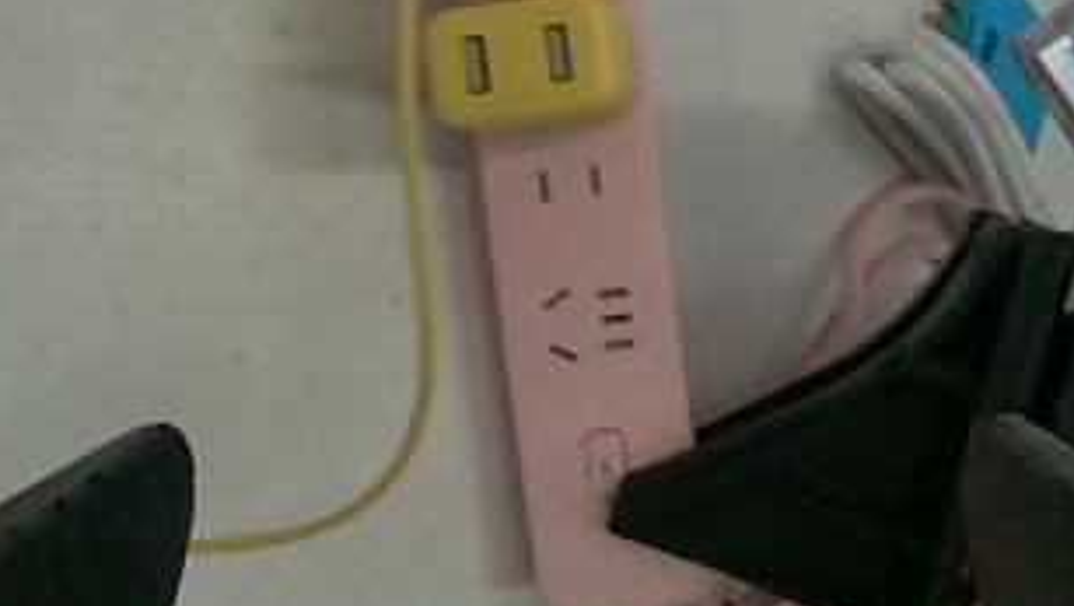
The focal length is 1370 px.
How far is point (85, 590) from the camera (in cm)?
11.8
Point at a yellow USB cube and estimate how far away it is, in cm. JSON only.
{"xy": [543, 61], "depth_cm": 29.3}
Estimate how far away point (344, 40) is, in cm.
33.4
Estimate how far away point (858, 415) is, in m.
0.320
